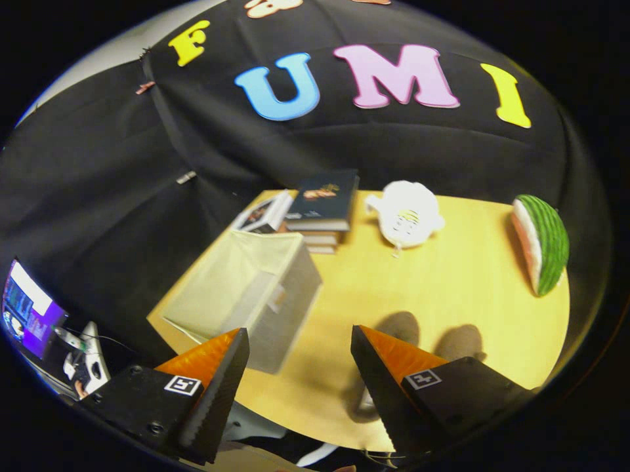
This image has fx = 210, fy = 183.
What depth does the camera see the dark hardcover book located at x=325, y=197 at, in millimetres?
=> roughly 551 mm
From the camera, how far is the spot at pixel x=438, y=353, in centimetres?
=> roughly 27 cm
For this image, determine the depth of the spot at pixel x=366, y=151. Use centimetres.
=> roughly 72 cm
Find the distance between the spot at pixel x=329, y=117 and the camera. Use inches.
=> roughly 26 in
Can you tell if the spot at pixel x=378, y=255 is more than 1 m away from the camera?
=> no
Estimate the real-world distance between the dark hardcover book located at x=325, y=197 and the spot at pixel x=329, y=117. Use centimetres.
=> roughly 39 cm
